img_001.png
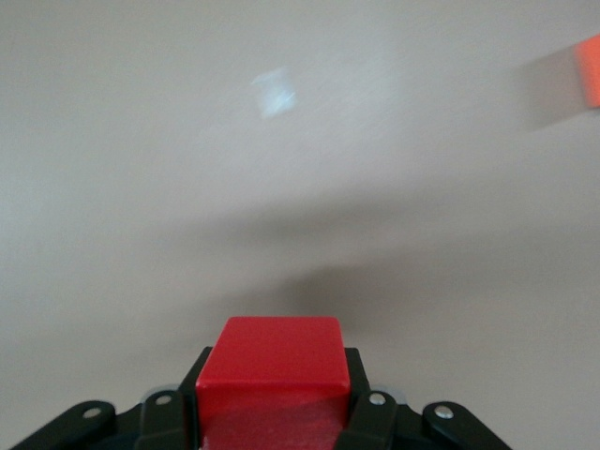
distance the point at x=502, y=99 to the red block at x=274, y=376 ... 263 millimeters
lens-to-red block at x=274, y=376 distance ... 115 millimeters
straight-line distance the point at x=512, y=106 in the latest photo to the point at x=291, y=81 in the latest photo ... 167 millimeters
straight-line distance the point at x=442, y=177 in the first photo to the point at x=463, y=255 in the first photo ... 66 millimeters
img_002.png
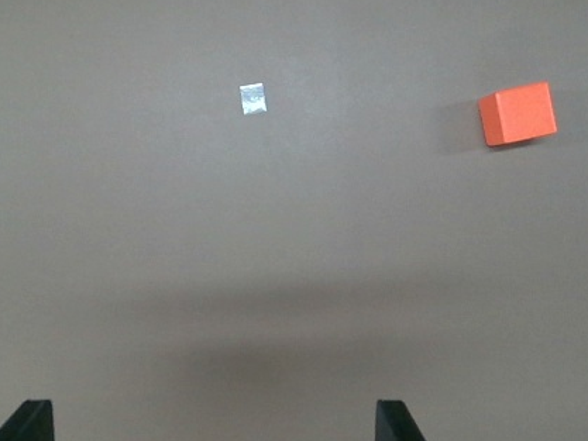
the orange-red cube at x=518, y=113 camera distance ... 519 millimeters
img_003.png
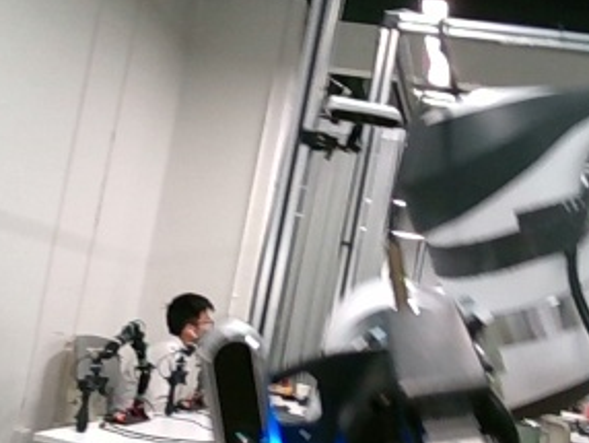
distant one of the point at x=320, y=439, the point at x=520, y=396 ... The point at x=520, y=396
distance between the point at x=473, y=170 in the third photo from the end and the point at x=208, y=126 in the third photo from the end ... 207 millimeters
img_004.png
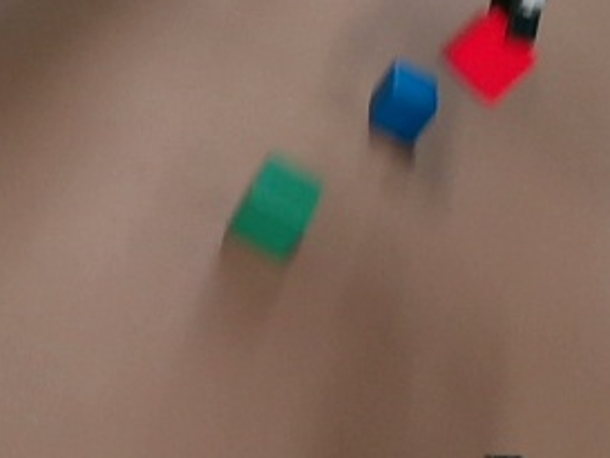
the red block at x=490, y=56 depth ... 619 millimeters
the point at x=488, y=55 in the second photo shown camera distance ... 558 millimeters
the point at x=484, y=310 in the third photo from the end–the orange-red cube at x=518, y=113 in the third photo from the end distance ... 201 millimeters
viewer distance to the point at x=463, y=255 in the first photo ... 291 millimeters
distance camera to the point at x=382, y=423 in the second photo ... 145 millimeters
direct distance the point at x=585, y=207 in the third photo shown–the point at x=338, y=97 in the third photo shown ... 934 millimeters
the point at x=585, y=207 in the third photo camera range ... 424 millimeters
